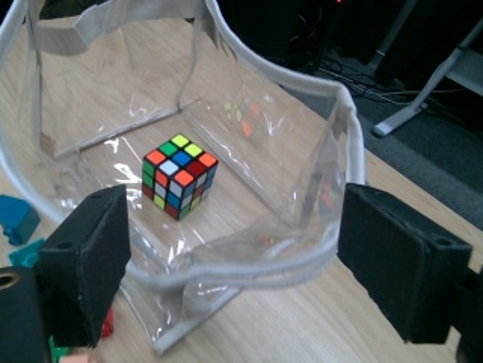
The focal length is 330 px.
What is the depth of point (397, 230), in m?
0.07
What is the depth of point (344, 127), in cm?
19.1
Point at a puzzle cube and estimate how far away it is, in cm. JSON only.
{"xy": [178, 165], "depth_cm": 32.6}
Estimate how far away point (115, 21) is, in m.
0.30
